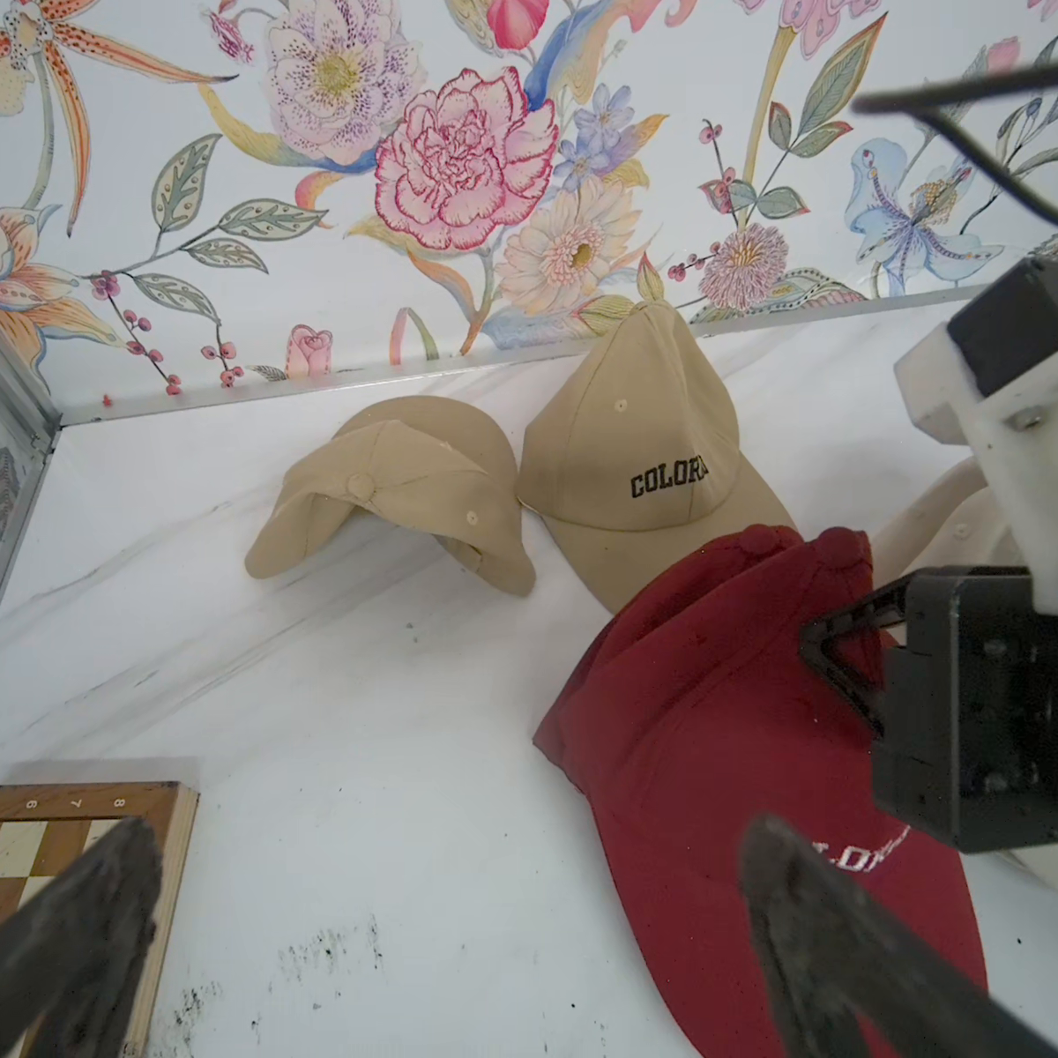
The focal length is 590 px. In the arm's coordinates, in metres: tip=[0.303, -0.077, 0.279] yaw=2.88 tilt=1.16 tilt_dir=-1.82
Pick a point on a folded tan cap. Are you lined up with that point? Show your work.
Folded tan cap: pixel (401, 486)
Going straight down, the gripper lands at: (475, 978)
Gap right in the picture: about -0.036 m
Gap up in the picture: about 0.217 m
Picture right, in the arm's axes = (cos(yaw), sin(yaw)) = (cos(2.88), sin(2.88)) = (-0.966, 0.259)
Picture up, in the arm's axes = (-sin(yaw), cos(yaw)) = (-0.259, -0.966)
Move = gap right * picture right + gap up * picture up = -0.036 * (-0.966, 0.259) + 0.217 * (-0.259, -0.966) = (-0.021, -0.219) m
New position = tip + move = (0.303, -0.077) + (-0.021, -0.219) = (0.282, -0.296) m
Length of the move = sqrt((-0.021)^2 + (-0.219)^2) = 0.220 m
Lined up (within 0.02 m)? 0.220 >= 0.02, so no
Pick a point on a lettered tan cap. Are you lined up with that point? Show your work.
Lettered tan cap: pixel (630, 439)
Going straight down, the gripper lands at: (475, 978)
Gap right in the picture: about 0.115 m
Gap up in the picture: about 0.276 m
Picture right, in the arm's axes = (cos(yaw), sin(yaw)) = (cos(2.88), sin(2.88)) = (-0.966, 0.259)
Picture up, in the arm's axes = (-sin(yaw), cos(yaw)) = (-0.259, -0.966)
Move = gap right * picture right + gap up * picture up = 0.115 * (-0.966, 0.259) + 0.276 * (-0.259, -0.966) = (-0.183, -0.237) m
New position = tip + move = (0.303, -0.077) + (-0.183, -0.237) = (0.120, -0.314) m
Length of the move = sqrt((-0.183)^2 + (-0.237)^2) = 0.299 m
Lined up (within 0.02 m)? 0.299 >= 0.02, so no
